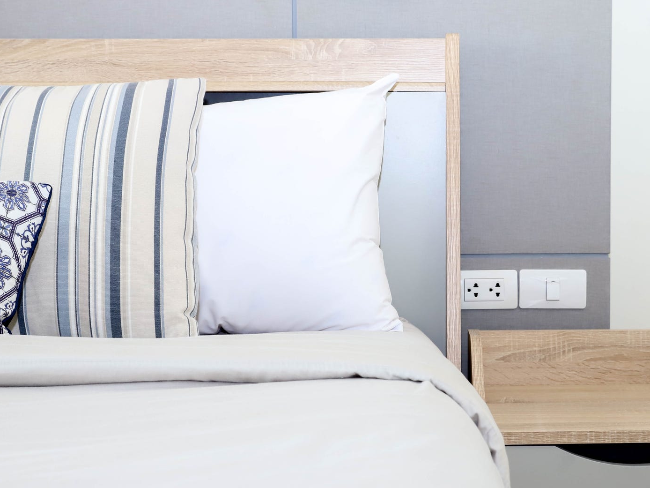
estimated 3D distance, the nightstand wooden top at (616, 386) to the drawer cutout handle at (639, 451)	0.13 meters
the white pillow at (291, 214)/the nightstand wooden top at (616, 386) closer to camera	the white pillow
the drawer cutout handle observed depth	1.28 meters
